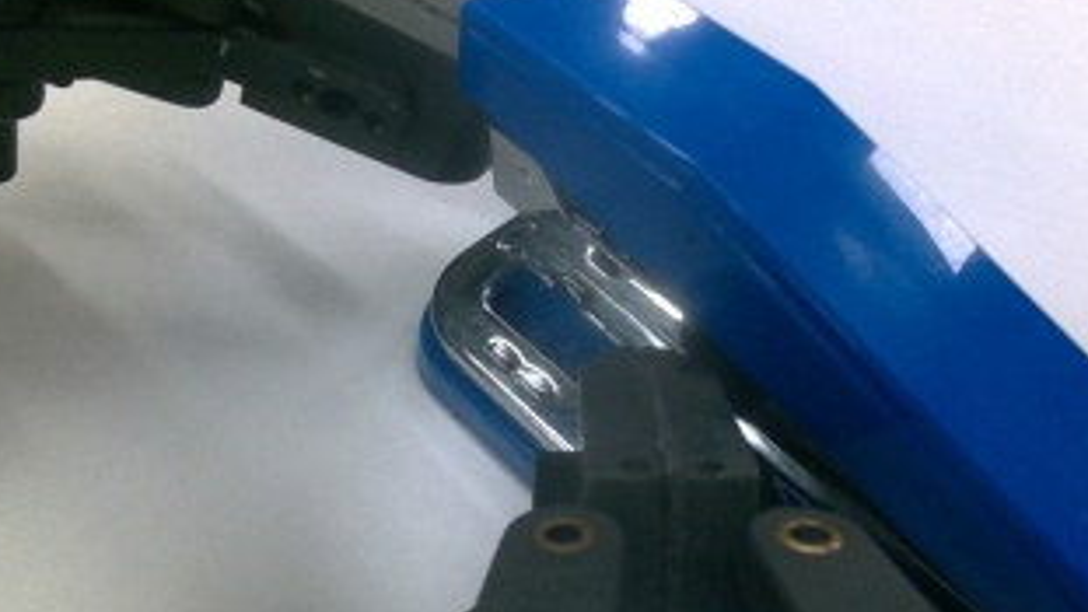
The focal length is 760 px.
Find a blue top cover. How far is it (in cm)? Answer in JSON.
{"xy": [739, 190], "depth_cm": 8.1}
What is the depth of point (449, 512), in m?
0.120
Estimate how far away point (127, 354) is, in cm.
14.2
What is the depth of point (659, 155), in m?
0.083
